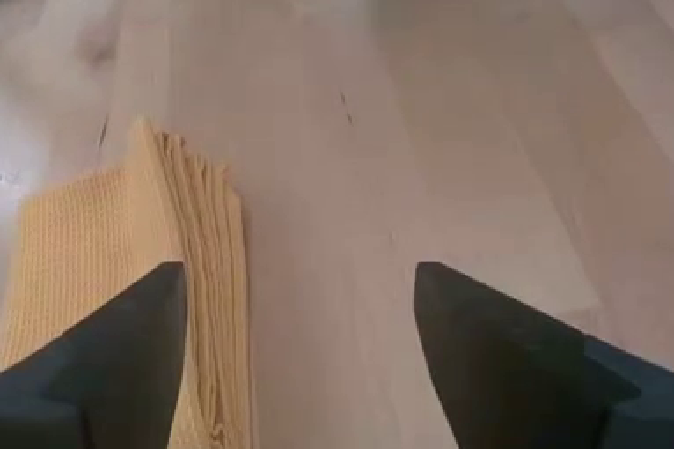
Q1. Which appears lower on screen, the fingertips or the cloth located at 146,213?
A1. the fingertips

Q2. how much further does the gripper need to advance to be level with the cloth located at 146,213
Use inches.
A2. 6.4

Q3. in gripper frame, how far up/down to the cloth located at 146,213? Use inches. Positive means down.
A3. 1.8

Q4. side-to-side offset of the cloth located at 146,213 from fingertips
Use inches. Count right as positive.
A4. -2.5

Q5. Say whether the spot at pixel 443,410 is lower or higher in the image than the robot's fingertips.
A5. lower

